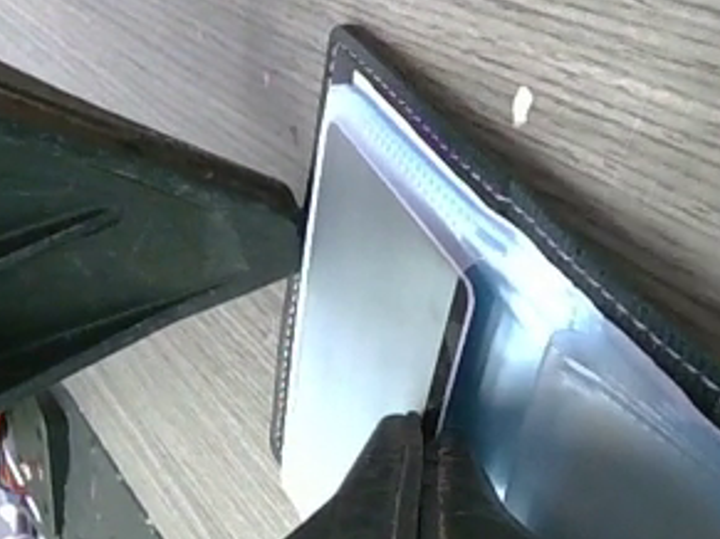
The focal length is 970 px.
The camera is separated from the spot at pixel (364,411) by 17.1 cm.
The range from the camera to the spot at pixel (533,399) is 13.5 cm.
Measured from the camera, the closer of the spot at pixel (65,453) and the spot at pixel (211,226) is the spot at pixel (211,226).
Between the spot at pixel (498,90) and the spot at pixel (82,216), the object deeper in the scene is the spot at pixel (82,216).
